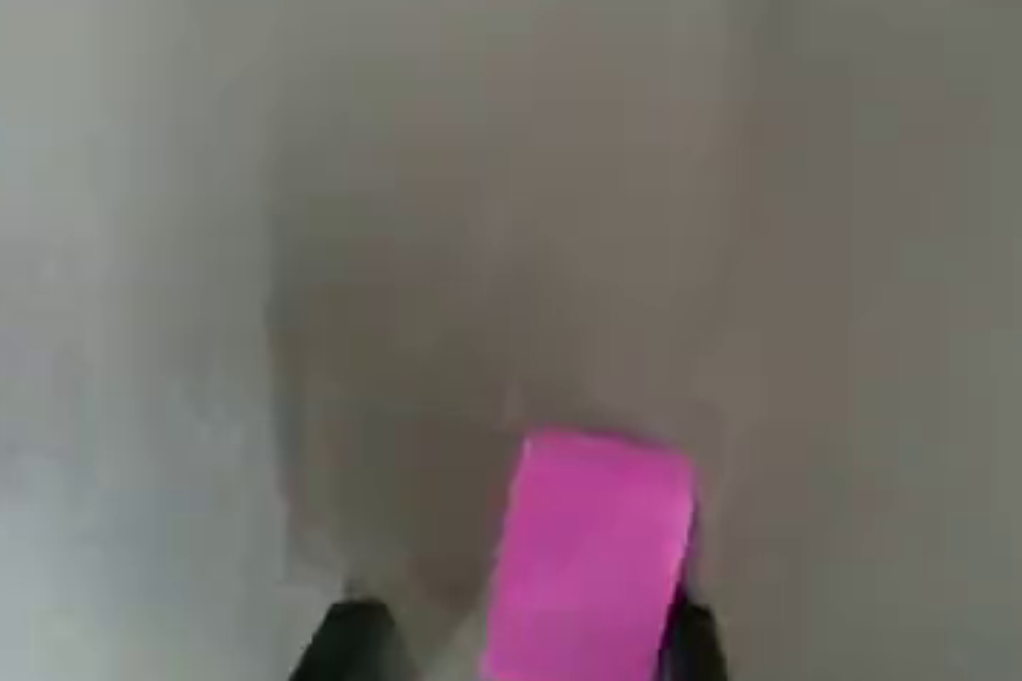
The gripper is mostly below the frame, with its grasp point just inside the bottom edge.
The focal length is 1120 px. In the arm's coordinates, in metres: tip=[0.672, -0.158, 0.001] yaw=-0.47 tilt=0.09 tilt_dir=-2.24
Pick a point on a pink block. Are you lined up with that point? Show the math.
Pink block: at (585, 567)
Where the gripper would land: (524, 658)
Offset right in the image ≈ 0.009 m
Offset up in the image ≈ 0.019 m
Image right, in the arm's axes = (cos(yaw), sin(yaw)) = (cos(-0.47), sin(-0.47)) = (0.892, -0.453)
Image up, in the arm's axes = (-sin(yaw), cos(yaw)) = (0.453, 0.892)
Move = offset right × image right + offset up × image up = 0.009 × (0.892, -0.453) + 0.019 × (0.453, 0.892) = (0.017, 0.013) m
Goal = tip + move = (0.672, -0.158) + (0.017, 0.013) = (0.689, -0.145) m
Distance to move = √(0.017² + 0.013²) = 0.021 m
Lined up (within 0.02 m)? 0.021 ≥ 0.02, so no
